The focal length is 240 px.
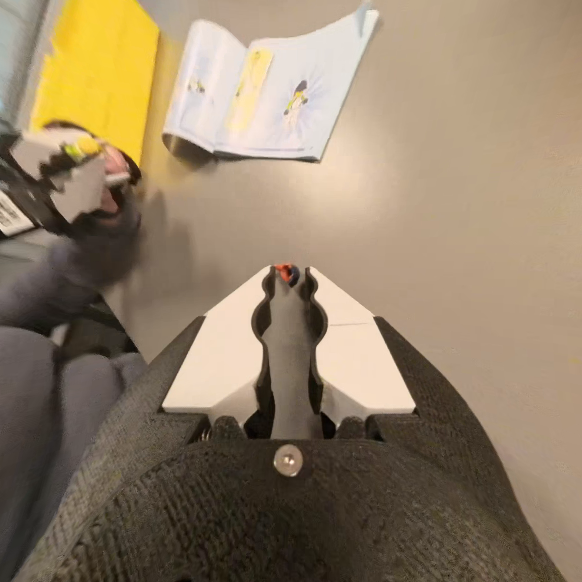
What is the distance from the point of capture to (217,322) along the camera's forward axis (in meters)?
0.093

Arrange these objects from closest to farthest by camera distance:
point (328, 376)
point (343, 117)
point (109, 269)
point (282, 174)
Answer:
point (328, 376) → point (343, 117) → point (282, 174) → point (109, 269)

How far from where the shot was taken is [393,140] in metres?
0.146

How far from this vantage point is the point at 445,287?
118 mm

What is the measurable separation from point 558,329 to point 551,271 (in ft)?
0.075

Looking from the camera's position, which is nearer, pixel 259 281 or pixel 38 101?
pixel 259 281

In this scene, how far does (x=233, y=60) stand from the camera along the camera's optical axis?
0.237 metres

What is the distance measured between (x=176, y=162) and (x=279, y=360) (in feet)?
0.940

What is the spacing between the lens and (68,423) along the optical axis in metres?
0.268

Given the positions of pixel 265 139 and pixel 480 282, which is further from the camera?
pixel 265 139

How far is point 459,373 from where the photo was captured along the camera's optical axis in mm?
109

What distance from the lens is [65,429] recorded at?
26.4cm

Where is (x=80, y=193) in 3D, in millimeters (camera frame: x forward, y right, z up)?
(203, -175, 81)

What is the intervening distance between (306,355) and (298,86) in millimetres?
210

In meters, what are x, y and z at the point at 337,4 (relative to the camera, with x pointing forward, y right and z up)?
(0.189, 0.036, 0.222)

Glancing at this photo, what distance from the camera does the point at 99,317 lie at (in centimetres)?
123.4

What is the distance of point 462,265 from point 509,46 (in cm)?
11.0

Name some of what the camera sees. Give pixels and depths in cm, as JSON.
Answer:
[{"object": "open instruction booklet", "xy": [267, 94], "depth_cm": 21.6}, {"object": "table", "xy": [441, 220], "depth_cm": 12.4}, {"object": "minifigure", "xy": [78, 148], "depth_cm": 17.0}]
